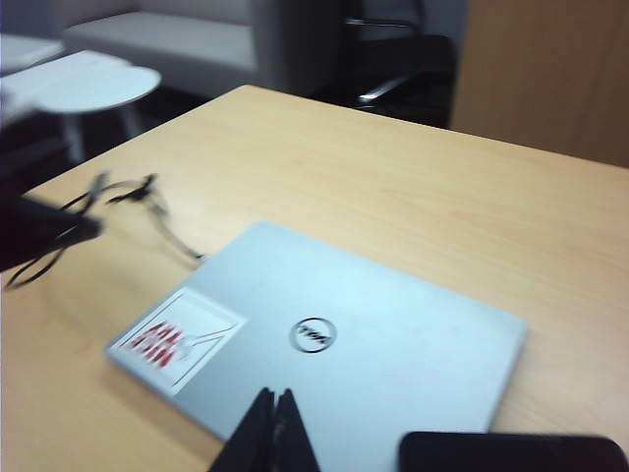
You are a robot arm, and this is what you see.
side shift to align with the phone seen at (510, 452): right by 140 mm
Up/down to aim the gripper at the phone seen at (510, 452) (camera frame): down
forward end effector travel left to the phone seen at (510, 452): 129 mm
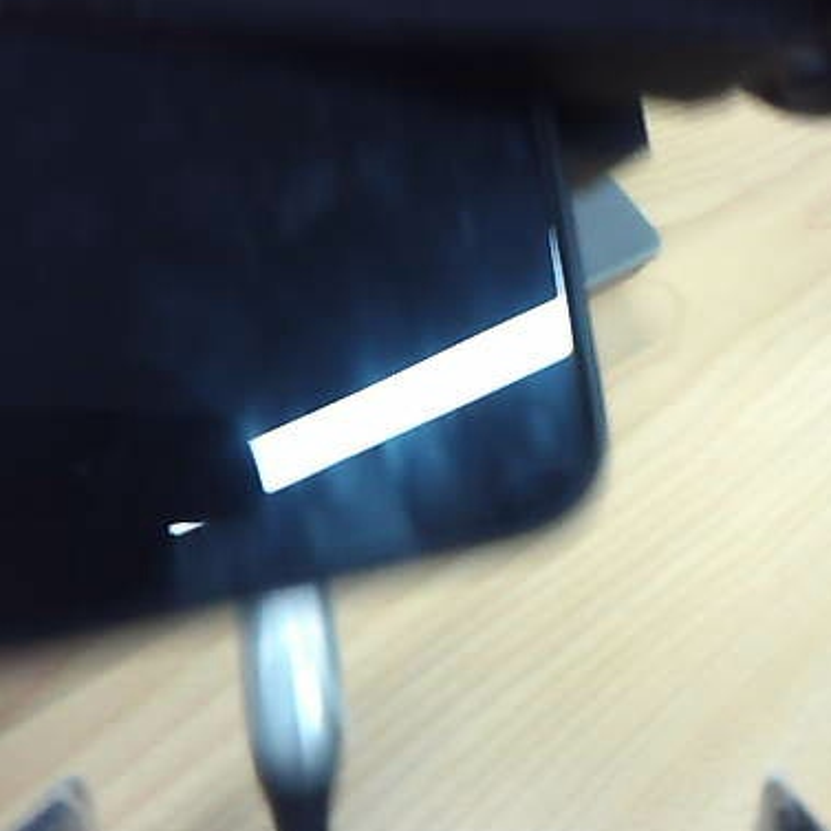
side shift to align with the thin black glossy phone seen at (228, 333): left by 18 mm
Up/down to aim the gripper at the thin black glossy phone seen at (228, 333) (camera frame): up
forward end effector travel left to the thin black glossy phone seen at (228, 333): 24 mm
